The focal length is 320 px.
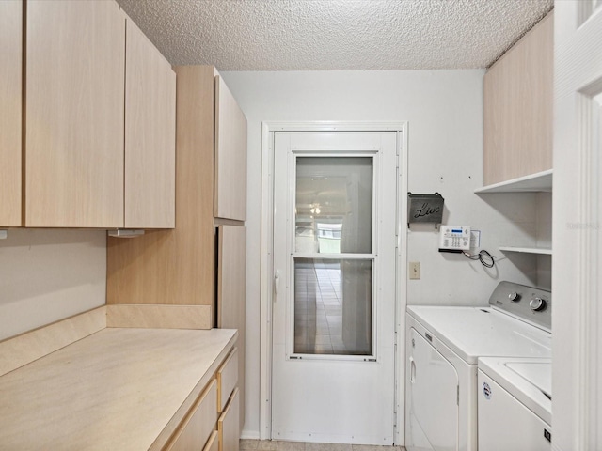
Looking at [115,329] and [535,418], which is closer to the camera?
[535,418]

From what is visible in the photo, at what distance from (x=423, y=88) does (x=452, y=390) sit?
1.82 m

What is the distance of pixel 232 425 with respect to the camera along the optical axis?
1.52 m

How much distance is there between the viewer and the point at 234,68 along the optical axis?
2.14m

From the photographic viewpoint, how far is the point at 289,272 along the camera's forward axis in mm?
2172

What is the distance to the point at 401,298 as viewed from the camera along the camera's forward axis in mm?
2105

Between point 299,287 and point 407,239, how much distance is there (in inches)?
31.7

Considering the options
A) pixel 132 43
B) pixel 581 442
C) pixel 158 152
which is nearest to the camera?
pixel 581 442

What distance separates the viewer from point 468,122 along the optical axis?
6.95ft

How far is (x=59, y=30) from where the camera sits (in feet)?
2.77

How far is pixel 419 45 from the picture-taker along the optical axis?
6.09 feet

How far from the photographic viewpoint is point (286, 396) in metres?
2.12

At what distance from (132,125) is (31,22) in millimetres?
430

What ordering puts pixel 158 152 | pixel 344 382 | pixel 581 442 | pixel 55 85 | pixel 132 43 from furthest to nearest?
pixel 344 382, pixel 158 152, pixel 132 43, pixel 55 85, pixel 581 442

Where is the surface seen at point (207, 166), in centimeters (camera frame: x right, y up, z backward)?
(-46, 29, -155)

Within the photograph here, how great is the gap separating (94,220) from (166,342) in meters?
0.66

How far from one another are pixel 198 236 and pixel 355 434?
166 cm

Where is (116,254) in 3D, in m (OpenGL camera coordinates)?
(-0.93, -0.14, -1.59)

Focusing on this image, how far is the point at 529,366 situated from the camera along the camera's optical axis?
115cm

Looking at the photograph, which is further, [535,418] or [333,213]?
[333,213]

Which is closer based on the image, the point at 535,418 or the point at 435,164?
the point at 535,418

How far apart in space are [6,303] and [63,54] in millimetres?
850

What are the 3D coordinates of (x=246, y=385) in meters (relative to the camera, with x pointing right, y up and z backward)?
(-0.37, -1.08, -2.13)
